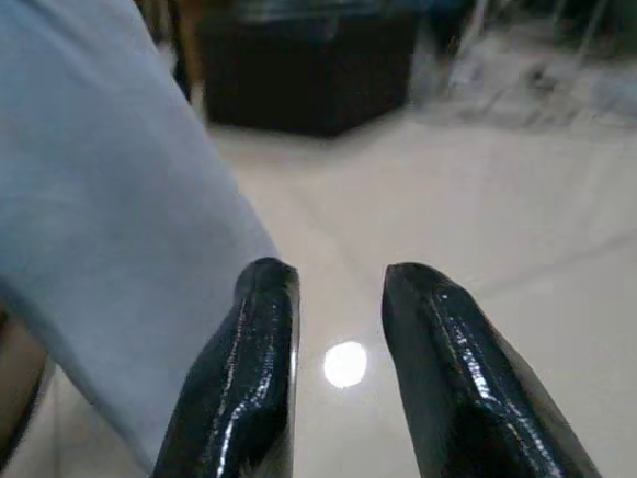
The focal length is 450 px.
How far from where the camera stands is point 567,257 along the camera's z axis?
0.849 m

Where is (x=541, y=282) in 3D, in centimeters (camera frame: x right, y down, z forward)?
(39.8, 7.8, 80.6)

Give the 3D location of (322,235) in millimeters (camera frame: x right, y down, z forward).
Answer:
(8, -7, 873)

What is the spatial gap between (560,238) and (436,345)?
0.935 meters

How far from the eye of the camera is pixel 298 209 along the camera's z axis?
0.925 meters

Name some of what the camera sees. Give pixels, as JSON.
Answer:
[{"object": "pillow", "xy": [78, 214]}]

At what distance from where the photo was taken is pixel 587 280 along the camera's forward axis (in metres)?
0.814

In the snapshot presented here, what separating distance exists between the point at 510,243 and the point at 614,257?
191 mm

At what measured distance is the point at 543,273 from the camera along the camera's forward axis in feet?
2.690

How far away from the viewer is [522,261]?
0.836 m

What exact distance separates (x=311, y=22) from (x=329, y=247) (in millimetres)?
515

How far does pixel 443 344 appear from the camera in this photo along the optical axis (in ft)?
0.220

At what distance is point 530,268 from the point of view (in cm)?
82.7

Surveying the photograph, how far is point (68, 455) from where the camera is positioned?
0.549 m
